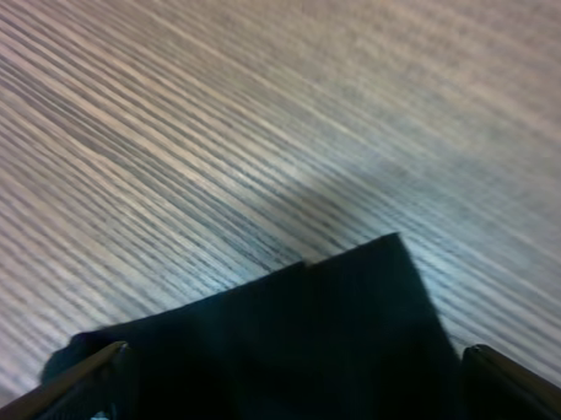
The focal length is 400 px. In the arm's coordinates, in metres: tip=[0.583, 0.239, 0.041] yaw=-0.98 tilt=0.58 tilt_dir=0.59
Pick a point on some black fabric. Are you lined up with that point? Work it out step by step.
Black fabric: at (308, 356)
Going straight down, the gripper lands at: (298, 340)
Error right in the image ≈ 0.004 m
Error up in the image ≈ -0.005 m
Image right, in the arm's axes = (cos(yaw), sin(yaw)) = (cos(-0.98), sin(-0.98)) = (0.557, -0.830)
Image up, in the arm's axes = (-sin(yaw), cos(yaw)) = (0.830, 0.557)
Move = error right · image right + error up · image up = 0.004 · (0.557, -0.830) + (-0.005) · (0.830, 0.557) = (-0.002, -0.006) m
Target = tip + move = (0.583, 0.239) + (-0.002, -0.006) = (0.581, 0.233) m
Distance to move = √((-0.002)² + (-0.006)²) = 0.006 m
Lined up (within 0.02 m)? 0.006 < 0.02, so yes
